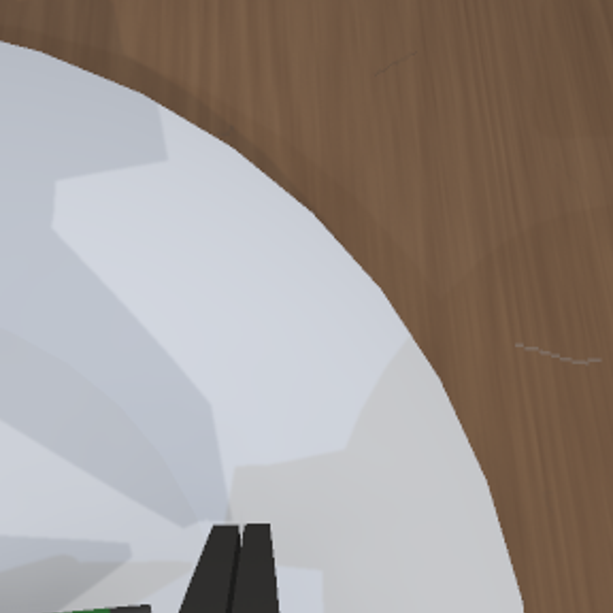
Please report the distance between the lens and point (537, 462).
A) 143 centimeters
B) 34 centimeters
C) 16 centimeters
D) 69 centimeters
C
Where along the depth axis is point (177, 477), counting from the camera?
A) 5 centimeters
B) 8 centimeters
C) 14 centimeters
C
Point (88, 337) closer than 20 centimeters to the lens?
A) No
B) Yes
B
